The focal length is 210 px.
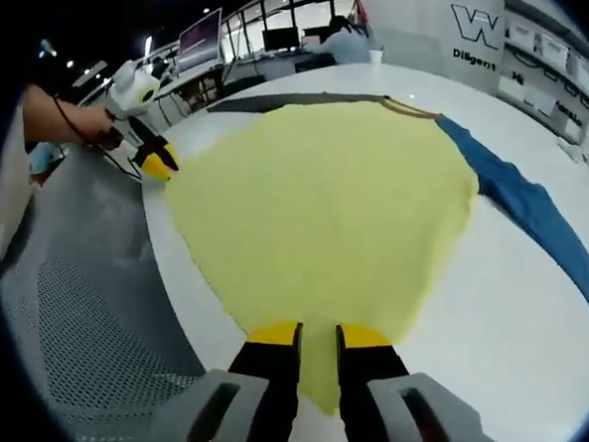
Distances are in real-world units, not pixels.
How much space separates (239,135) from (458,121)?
40.7cm

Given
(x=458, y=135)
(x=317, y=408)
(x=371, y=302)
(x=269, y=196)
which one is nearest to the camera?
(x=317, y=408)

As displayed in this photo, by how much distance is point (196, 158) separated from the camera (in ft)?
1.01

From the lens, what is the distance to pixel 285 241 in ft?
0.54

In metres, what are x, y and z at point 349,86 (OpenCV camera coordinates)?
(0.133, -0.352, 0.454)

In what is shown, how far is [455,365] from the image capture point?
77mm

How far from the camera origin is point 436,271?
0.398 feet

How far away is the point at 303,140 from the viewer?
270 millimetres

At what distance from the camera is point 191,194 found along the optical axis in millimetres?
238

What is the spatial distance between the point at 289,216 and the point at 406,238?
9.9cm

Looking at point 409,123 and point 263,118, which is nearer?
point 409,123

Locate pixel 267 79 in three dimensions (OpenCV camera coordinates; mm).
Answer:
(-371, -1730, 2150)

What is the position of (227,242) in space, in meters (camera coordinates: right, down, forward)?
(-0.058, 0.018, 0.175)

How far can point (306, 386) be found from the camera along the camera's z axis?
0.09m

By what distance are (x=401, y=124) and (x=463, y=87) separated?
0.68 m

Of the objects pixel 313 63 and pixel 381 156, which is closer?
pixel 381 156

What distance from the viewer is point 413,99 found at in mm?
359

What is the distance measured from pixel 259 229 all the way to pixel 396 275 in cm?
11.5

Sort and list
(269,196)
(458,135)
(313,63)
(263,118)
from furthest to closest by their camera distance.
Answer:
1. (313,63)
2. (263,118)
3. (458,135)
4. (269,196)

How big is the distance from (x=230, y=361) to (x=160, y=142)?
0.34 m

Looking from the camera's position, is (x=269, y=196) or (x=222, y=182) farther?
(x=222, y=182)

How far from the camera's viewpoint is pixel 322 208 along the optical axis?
181 millimetres

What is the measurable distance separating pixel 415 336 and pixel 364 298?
0.141 feet
